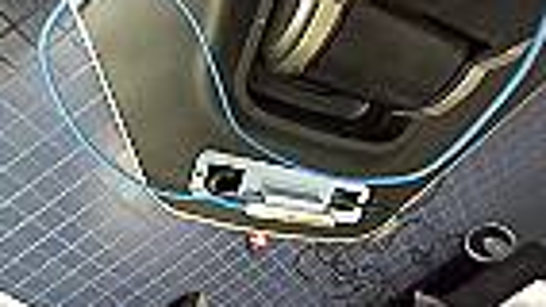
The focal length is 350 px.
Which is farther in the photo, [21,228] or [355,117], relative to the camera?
[21,228]

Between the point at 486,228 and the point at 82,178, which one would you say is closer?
the point at 82,178

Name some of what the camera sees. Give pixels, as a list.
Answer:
- blue cable [113, 166]

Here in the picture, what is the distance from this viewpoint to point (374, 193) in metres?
0.45

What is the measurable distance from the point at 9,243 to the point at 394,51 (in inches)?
30.02

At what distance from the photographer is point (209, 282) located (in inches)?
33.89

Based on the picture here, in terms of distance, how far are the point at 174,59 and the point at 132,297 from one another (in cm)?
70.3

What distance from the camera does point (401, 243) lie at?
105.1 centimetres

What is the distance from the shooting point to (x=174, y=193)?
12.71 inches

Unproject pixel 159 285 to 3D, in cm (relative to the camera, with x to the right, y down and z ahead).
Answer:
(-27.9, 32.6, 81.0)

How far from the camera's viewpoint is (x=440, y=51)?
0.967 ft

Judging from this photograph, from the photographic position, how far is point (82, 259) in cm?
70.9

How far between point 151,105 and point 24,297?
26.96 inches

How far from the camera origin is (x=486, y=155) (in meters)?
0.99

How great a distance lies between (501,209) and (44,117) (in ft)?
4.15

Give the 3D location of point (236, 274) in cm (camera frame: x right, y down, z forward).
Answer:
(-9.6, 31.8, 88.0)

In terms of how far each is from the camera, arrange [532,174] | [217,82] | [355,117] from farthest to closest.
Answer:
[532,174]
[355,117]
[217,82]

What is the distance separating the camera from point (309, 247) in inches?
36.42
